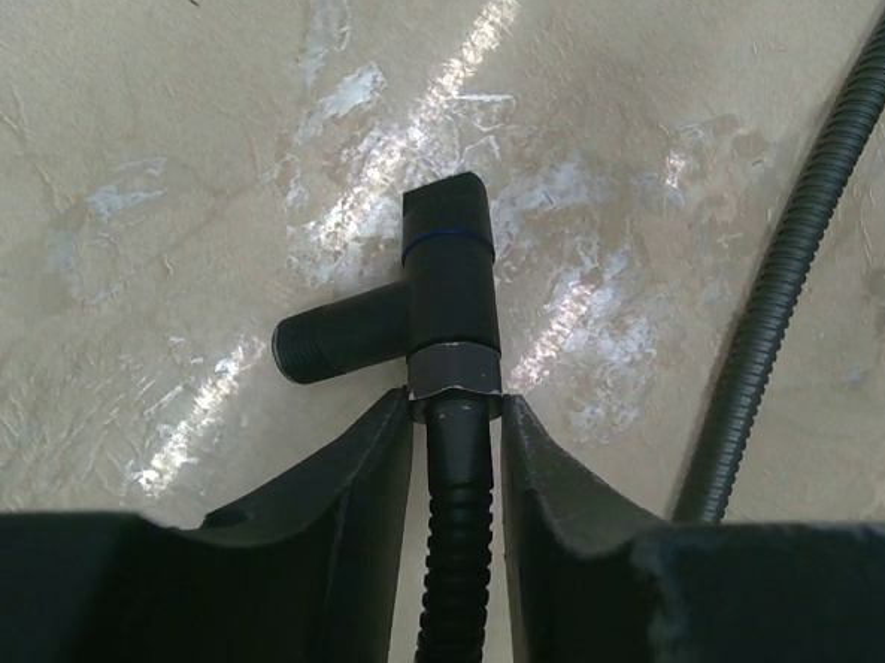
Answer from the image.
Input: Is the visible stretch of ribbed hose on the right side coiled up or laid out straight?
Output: Laid out mostly straight
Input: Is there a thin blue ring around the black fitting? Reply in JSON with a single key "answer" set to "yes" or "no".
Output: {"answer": "yes"}
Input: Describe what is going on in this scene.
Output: Two dark gripper fingers sit on either side of a black fitting joined to a ribbed hose. Another length of ribbed hose lies off to the right. The beige surface behind them is scuffed, with pale marks and patches of light.
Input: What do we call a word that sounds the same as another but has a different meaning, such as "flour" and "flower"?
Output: It is called a homophone.
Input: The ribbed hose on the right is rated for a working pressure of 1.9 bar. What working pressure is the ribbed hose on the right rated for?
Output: 1.9 bar
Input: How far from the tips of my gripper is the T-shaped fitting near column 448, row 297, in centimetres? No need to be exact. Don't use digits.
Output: Three centimetres
